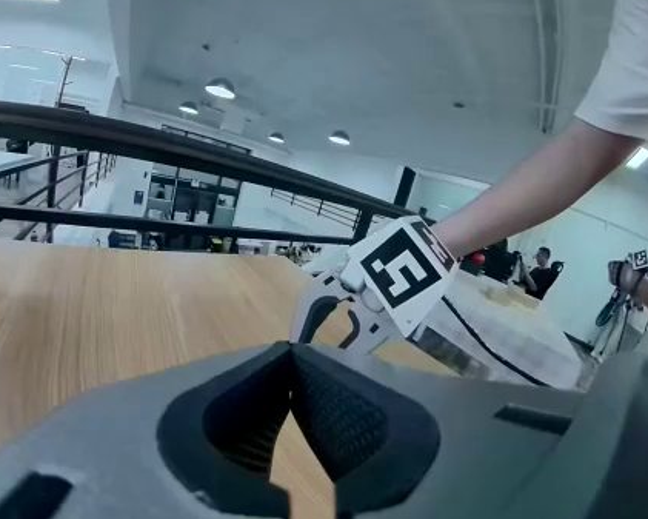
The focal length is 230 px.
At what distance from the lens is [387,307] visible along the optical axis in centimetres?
20.3

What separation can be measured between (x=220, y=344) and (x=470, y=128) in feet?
18.391

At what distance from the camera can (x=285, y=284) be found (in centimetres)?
53.0

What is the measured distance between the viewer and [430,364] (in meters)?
0.406

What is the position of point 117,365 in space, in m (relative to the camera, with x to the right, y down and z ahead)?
(-0.208, 0.121, 0.180)

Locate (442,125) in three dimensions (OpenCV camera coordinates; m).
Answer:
(2.615, -2.743, 4.280)

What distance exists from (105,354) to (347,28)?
4.015m

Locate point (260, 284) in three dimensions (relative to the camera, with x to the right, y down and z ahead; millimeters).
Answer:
(-134, 55, 488)

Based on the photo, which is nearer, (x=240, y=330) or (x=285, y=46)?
(x=240, y=330)

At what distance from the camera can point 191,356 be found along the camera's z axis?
24.3 cm

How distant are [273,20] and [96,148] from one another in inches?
147.91

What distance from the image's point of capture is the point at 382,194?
5.847 metres

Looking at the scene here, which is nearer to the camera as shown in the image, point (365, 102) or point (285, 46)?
point (285, 46)

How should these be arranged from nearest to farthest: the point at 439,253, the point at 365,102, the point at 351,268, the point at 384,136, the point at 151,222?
the point at 439,253 → the point at 351,268 → the point at 151,222 → the point at 365,102 → the point at 384,136

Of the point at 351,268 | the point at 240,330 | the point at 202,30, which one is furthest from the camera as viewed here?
the point at 202,30

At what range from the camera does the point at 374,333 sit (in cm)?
23.8

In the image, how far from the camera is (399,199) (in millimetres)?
5737

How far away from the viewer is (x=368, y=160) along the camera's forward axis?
582.8 centimetres

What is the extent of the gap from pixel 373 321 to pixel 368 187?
6.149 m

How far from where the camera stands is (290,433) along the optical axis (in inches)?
8.05

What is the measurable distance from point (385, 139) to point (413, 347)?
5664mm

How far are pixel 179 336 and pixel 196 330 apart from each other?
0.087 feet

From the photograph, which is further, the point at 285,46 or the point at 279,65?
the point at 279,65
